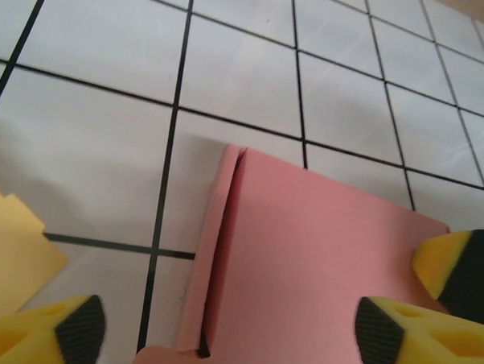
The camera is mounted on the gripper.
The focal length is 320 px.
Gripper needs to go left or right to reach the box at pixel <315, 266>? right
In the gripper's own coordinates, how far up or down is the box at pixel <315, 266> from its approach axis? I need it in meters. down: 0.029 m
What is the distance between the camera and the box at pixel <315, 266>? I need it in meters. 0.158 m
